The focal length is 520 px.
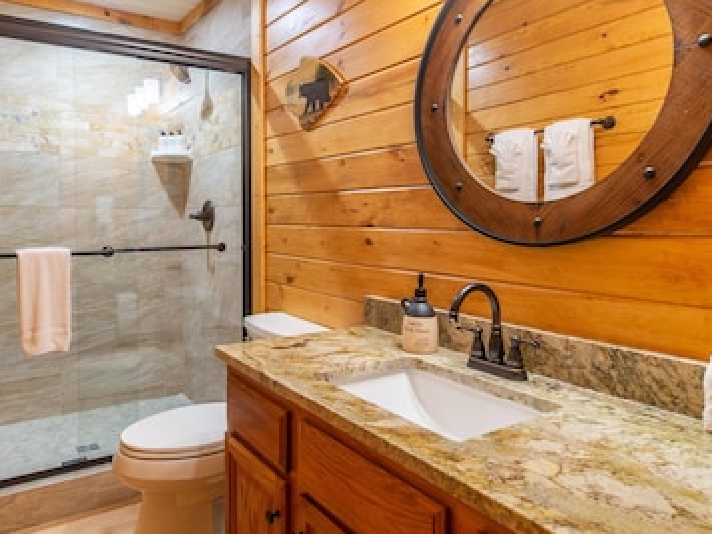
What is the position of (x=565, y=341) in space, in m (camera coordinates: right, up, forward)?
(0.48, -0.17, 1.29)

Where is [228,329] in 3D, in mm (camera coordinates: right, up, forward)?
(-654, -311, 2617)

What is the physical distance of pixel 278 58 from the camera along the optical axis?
7.39ft

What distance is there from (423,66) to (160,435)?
153 centimetres

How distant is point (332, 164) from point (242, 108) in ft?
2.46

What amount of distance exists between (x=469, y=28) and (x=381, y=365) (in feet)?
3.10

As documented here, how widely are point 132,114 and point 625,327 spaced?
2700mm

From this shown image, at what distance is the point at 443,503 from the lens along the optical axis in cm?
88

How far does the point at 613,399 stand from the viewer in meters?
1.18

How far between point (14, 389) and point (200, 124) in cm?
173

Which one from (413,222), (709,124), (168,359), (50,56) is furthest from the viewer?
(168,359)

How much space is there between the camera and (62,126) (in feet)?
8.82

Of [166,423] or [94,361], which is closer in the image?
[166,423]

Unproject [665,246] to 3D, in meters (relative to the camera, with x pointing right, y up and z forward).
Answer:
(0.62, 0.05, 1.13)

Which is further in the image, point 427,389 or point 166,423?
point 166,423

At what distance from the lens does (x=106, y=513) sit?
86.7 inches

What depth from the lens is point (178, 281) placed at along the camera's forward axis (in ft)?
10.1

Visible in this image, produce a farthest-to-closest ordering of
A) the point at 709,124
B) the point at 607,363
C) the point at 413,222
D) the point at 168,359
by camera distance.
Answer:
the point at 168,359 > the point at 413,222 > the point at 607,363 > the point at 709,124

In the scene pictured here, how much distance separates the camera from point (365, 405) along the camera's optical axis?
1.09 metres

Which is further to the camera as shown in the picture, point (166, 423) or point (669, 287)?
point (166, 423)

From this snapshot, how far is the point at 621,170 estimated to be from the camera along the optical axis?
116cm

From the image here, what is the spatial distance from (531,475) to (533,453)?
8 centimetres

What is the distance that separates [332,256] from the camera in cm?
201
